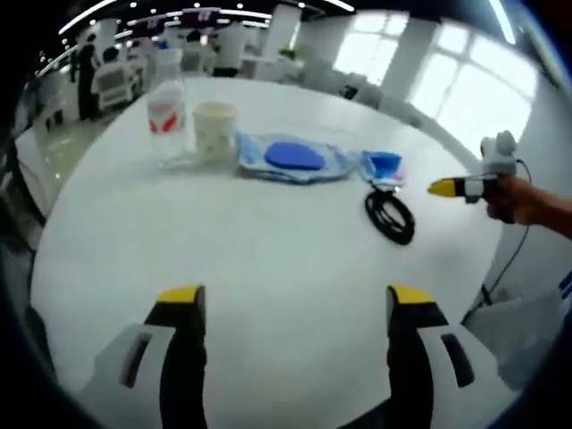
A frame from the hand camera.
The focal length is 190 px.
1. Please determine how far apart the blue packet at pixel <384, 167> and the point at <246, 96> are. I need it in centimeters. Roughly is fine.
Approx. 51 cm.
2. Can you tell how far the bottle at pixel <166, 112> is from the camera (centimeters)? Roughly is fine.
Approx. 17 cm.
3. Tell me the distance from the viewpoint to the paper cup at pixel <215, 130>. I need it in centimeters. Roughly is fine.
Approx. 23 cm.
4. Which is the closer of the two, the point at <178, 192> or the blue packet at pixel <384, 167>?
The point at <178, 192>.
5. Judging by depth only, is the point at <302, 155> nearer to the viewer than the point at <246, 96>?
Yes.
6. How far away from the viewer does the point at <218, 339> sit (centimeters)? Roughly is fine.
Approx. 12 cm.
